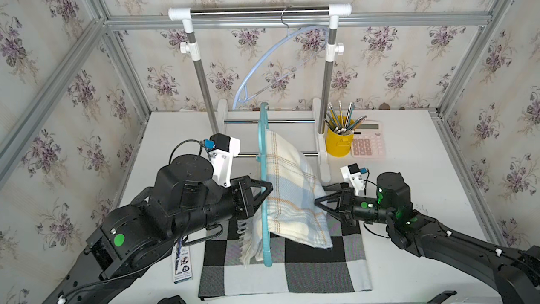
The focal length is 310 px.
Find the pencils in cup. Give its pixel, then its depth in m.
(339, 123), 1.065 m
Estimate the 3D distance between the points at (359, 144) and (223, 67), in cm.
56.6
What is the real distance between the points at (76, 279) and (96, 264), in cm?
3.2
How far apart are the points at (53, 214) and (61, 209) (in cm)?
3.2
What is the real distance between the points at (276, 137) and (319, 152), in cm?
35.7
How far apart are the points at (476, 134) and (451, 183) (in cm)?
20.9
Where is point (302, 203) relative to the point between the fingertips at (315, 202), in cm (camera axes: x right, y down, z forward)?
-3.6, -0.8, -5.2
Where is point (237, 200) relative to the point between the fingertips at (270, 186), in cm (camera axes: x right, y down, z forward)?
-4.8, 0.9, -9.0
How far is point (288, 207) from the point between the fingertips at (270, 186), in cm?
10.9
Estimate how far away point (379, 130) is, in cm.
114.0
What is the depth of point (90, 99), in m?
0.926
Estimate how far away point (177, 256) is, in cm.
85.1
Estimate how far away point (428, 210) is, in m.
0.961
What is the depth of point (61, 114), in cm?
89.1
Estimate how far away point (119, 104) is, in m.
1.089
